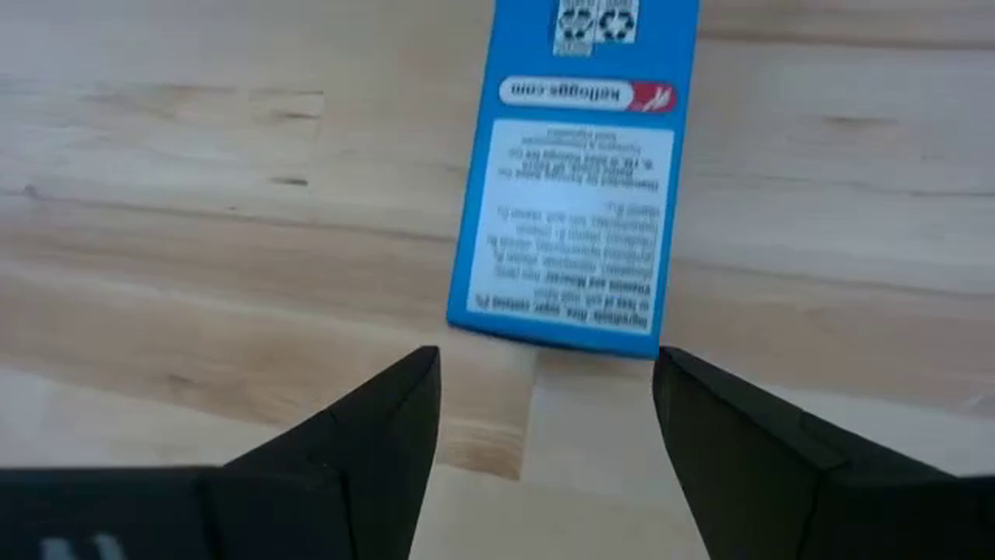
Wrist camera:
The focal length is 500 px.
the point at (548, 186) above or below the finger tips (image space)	above
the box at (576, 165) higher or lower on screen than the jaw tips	higher
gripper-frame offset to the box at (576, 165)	0.2 inches to the right, 1.7 inches up, 0.4 inches forward
